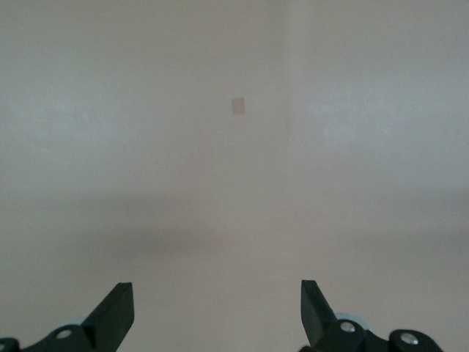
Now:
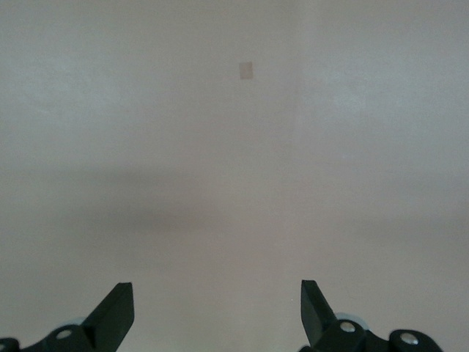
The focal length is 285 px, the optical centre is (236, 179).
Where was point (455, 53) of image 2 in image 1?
[436, 85]
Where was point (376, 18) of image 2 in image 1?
[359, 55]
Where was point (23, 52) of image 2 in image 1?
[26, 95]
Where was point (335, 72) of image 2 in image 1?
[323, 105]
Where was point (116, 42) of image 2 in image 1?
[113, 83]
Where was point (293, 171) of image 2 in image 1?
[288, 201]
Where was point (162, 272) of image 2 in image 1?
[159, 307]
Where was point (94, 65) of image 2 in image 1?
[92, 105]
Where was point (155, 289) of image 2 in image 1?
[152, 325]
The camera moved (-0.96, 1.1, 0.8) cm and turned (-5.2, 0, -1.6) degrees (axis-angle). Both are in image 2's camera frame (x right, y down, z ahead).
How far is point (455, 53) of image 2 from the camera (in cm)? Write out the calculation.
In image 1: (436, 85)
Lens distortion: small
Corrected for the turn = (436, 85) rotated by (5.2, 0, 1.6) degrees = (446, 61)
Disparity in x = 446 − 455 = -9 px, too small to triangulate
Depth ≈ 48.9 cm
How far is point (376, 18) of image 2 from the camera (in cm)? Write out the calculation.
In image 1: (359, 55)
Lens distortion: small
Corrected for the turn = (359, 55) rotated by (5.2, 0, 1.6) degrees = (368, 27)
Disparity in y = 27 − 18 = 9 px, too small to triangulate
Depth ≈ 48.0 cm
